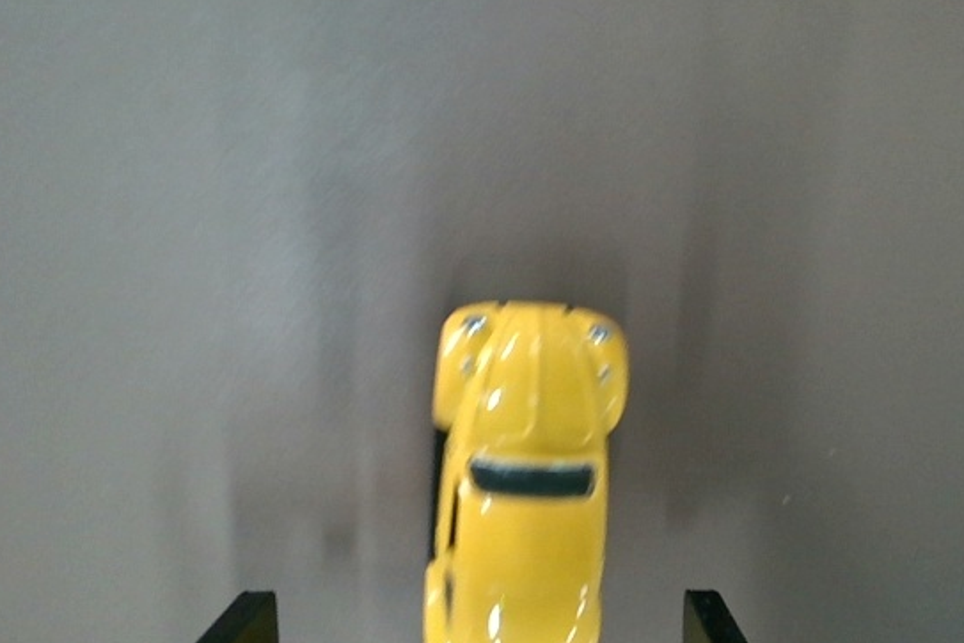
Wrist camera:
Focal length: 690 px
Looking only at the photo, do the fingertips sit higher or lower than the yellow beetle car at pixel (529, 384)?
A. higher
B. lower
B.
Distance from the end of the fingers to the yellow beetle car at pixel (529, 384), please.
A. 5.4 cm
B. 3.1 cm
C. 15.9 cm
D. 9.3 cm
A.
